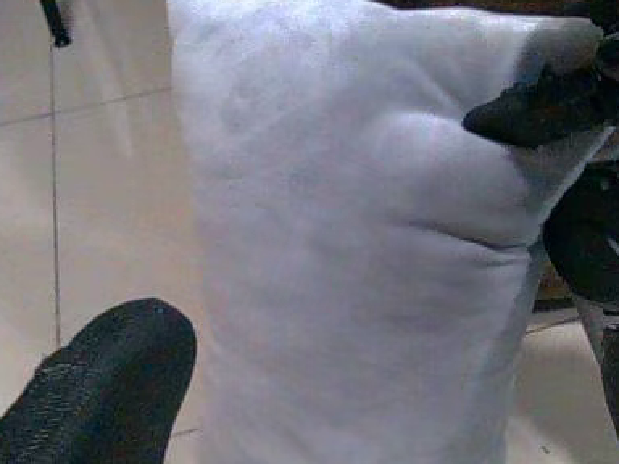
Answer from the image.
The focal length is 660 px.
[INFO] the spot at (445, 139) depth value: 0.345 meters.
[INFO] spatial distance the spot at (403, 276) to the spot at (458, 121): 0.091 meters.
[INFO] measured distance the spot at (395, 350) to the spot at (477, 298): 0.060 meters.
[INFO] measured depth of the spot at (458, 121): 0.347 meters.
